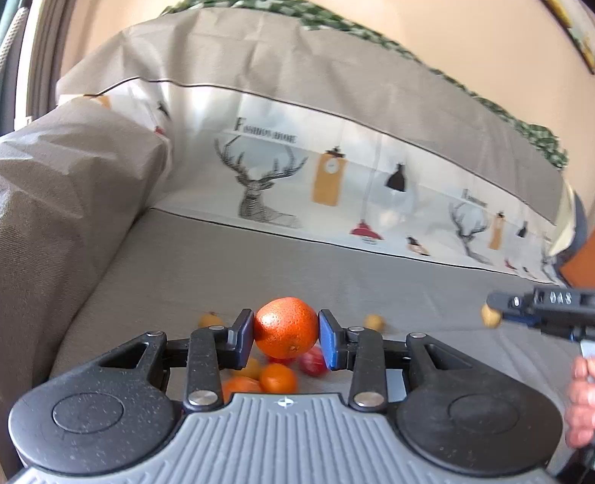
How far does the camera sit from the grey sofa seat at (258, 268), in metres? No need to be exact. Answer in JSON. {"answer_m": 0.41}
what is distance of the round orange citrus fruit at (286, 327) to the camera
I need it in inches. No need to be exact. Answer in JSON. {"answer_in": 5}
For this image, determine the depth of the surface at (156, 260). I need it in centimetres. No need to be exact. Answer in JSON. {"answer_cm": 34}
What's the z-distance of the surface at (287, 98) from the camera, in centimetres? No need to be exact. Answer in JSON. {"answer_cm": 53}
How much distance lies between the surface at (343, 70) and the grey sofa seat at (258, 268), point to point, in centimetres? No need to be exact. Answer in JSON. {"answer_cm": 46}
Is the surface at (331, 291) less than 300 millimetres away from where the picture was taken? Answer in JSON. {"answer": false}
